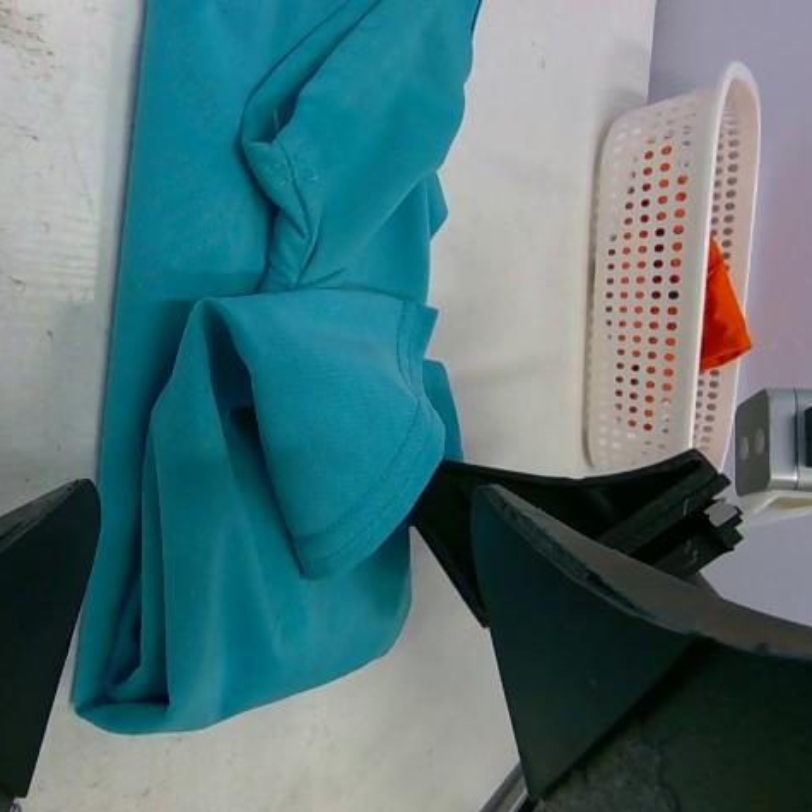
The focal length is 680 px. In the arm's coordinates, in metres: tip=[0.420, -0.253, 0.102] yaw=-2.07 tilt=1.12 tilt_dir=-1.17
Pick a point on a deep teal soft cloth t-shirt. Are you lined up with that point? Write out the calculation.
Deep teal soft cloth t-shirt: pixel (281, 423)
Where the gripper would land, going straight down: (75, 456)
Error right in the picture ~ 0.041 m
Error up in the picture ~ 0.010 m
Picture right, in the arm's axes = (cos(yaw), sin(yaw)) = (cos(-2.07), sin(-2.07)) = (-0.479, -0.878)
Picture up, in the arm's axes = (-sin(yaw), cos(yaw)) = (0.878, -0.479)
Move = error right * picture right + error up * picture up = 0.041 * (-0.479, -0.878) + 0.010 * (0.878, -0.479) = (-0.011, -0.041) m
Goal = tip + move = (0.420, -0.253) + (-0.011, -0.041) = (0.409, -0.294) m
Distance to move = sqrt((-0.011)**2 + (-0.041)**2) = 0.042 m
Lined up (within 0.02 m)? 0.042 >= 0.02, so no
